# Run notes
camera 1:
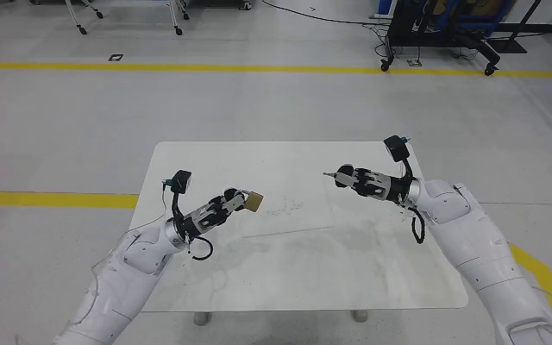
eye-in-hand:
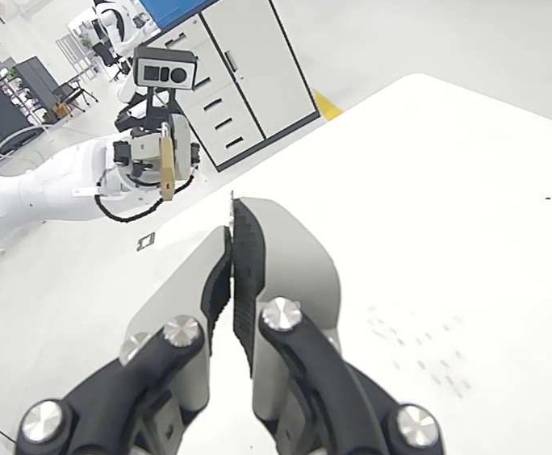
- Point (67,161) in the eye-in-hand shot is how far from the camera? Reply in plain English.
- Estimated at 0.505 m.
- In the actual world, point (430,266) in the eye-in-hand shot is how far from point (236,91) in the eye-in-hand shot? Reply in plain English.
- Best guess: 2.121 m.
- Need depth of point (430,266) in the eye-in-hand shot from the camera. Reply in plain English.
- About 0.429 m from the camera.
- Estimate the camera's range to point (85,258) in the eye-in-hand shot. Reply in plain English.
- Around 2.692 m.
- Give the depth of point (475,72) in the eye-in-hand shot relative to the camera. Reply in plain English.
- Somewhere near 2.174 m.
